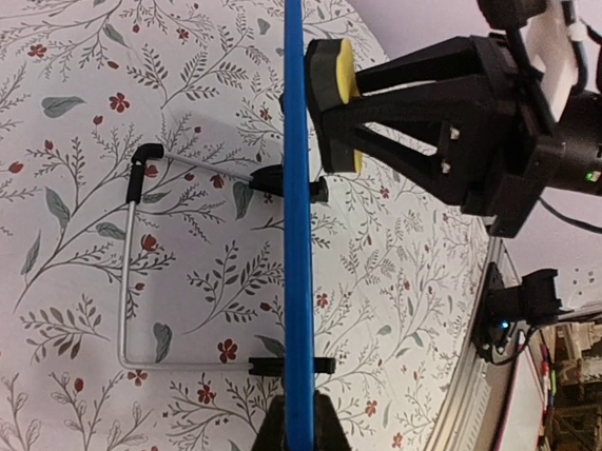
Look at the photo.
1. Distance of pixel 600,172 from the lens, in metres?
about 0.131 m
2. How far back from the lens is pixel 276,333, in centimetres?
about 27.4 cm
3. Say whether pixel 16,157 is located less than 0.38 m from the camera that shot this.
yep
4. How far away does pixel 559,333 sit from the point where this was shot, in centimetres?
about 94.9 cm
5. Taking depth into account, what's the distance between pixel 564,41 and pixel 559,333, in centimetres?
about 122.0 cm
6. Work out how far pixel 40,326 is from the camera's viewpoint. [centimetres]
about 16.5 cm
